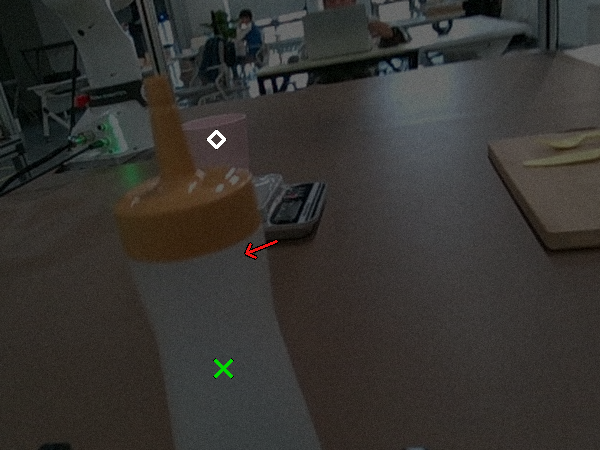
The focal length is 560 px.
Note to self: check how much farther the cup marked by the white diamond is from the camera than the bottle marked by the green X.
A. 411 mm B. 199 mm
A.

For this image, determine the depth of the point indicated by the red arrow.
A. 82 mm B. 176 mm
B.

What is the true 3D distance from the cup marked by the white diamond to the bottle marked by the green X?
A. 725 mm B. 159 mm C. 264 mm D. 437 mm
D.

